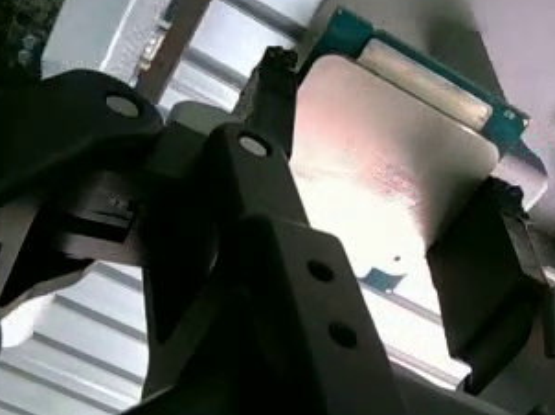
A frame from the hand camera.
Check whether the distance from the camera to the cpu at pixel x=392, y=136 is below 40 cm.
Yep

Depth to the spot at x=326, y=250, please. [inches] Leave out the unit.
3.6

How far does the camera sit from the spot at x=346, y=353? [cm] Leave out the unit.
7.6

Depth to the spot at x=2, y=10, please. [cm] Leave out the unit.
35.8

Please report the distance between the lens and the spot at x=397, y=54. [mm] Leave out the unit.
136

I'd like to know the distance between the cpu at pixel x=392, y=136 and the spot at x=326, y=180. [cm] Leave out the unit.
1.6

